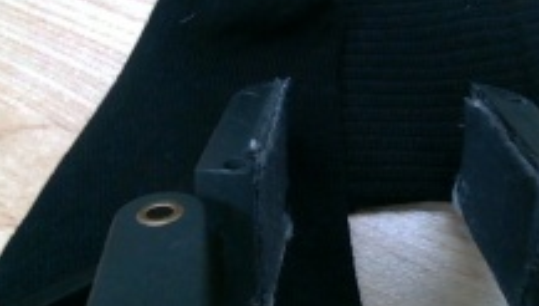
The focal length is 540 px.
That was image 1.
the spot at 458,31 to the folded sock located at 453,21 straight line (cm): 0.3
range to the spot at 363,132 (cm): 10.1
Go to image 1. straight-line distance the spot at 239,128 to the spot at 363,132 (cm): 2.9
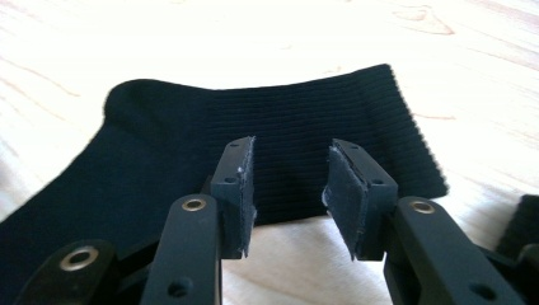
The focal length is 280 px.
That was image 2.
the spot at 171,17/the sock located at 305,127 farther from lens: spot at 171,17
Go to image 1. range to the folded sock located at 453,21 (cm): 10.8
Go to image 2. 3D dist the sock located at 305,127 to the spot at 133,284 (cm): 10.5
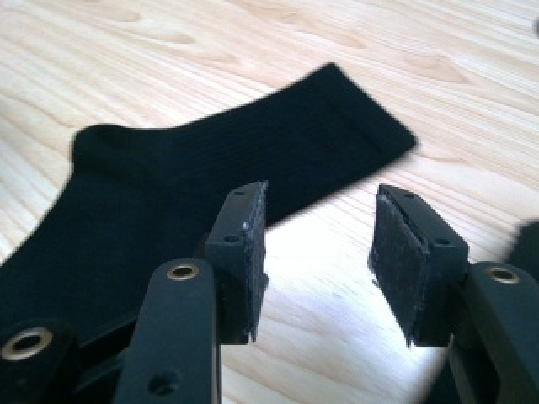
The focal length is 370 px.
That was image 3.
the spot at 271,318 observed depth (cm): 14.1
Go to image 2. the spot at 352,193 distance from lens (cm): 7.9
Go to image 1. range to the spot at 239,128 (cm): 8.2
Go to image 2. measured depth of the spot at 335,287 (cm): 11.2
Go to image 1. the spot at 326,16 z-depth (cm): 11.6
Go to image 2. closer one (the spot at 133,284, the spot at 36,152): spot at 133,284
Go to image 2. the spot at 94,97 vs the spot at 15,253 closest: spot at 15,253
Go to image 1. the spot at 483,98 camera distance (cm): 8.6
